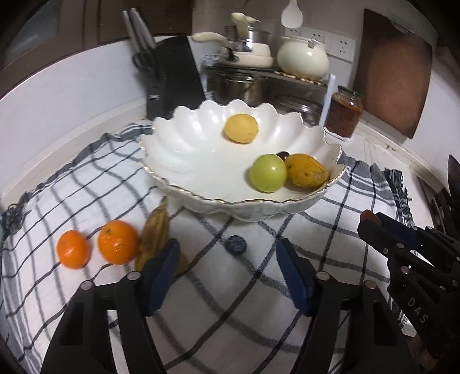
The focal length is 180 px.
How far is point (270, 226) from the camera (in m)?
0.202
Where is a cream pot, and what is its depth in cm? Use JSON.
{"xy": [302, 57], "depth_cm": 33.9}
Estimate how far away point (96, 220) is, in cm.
19.1
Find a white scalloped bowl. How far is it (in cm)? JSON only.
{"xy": [190, 160], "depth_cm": 27.4}
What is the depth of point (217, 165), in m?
0.271
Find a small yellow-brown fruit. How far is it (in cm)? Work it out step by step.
Position in the image: (241, 127)
Opposite edges: (226, 120), (256, 135)
Span in the image = √((256 - 226)² + (135 - 120)²) = 34 px
Physical span ≈ 5.9 cm
Depth = focal length · physical span / span in the image = 180 · 5.9 / 34 = 31.2 cm
